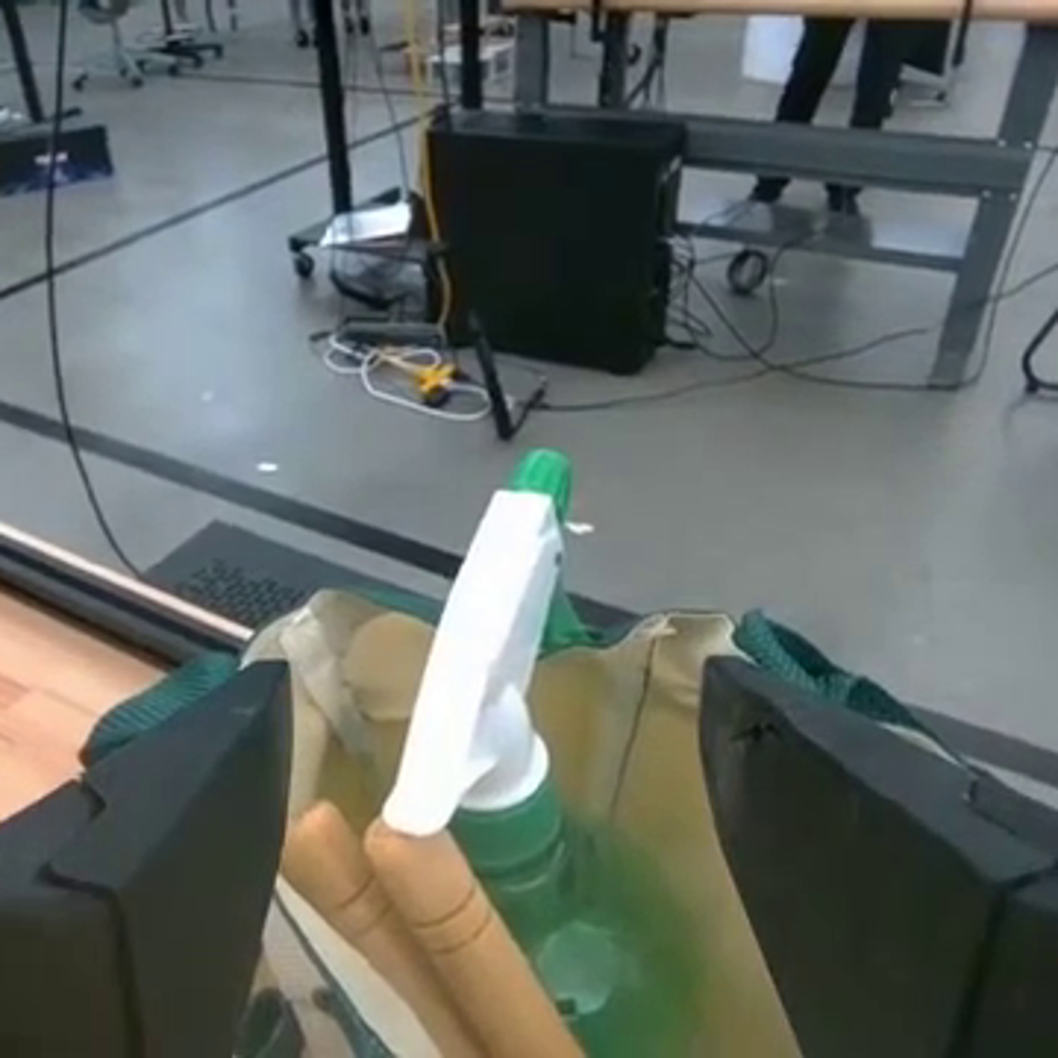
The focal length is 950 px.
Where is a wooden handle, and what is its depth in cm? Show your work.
Position in the image: (424, 871)
Edges: (435, 965), (500, 925)
Apparent size = √((500 - 435)² + (965 - 925)²) = 76 px
Real size ≈ 1.5 cm
Depth = focal length × real size / apparent size = 950 × 1.5 / 76 = 18.8 cm
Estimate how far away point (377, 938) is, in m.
0.18
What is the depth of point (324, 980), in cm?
17.9
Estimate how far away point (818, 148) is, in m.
2.27
